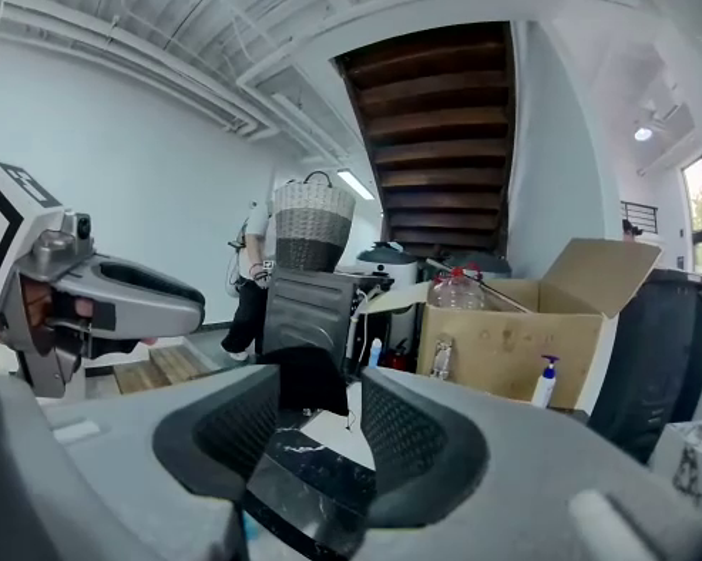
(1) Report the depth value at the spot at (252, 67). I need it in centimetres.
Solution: Around 107.1 cm.
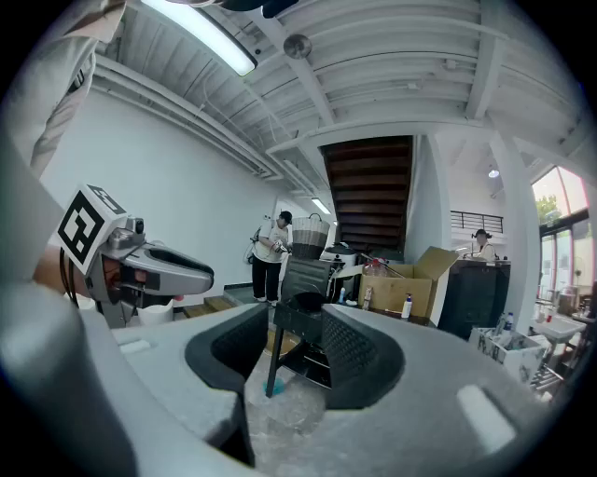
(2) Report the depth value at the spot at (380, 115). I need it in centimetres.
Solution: Around 112.5 cm.
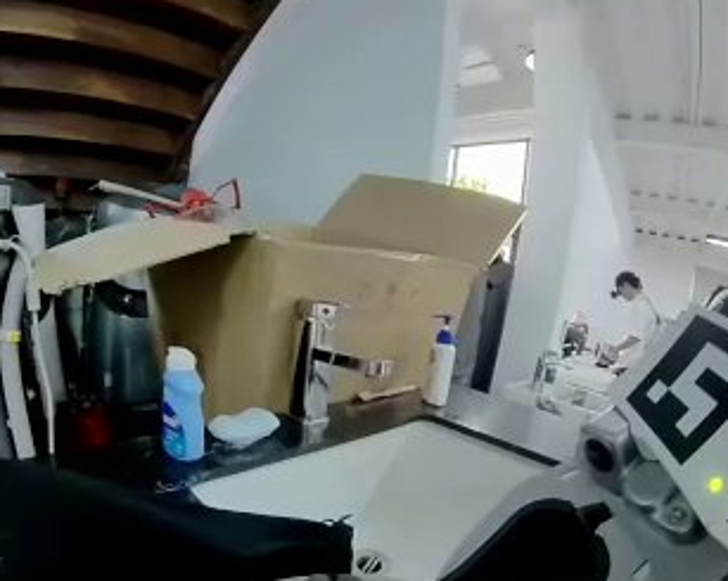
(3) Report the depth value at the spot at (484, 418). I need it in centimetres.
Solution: Around 62.4 cm.
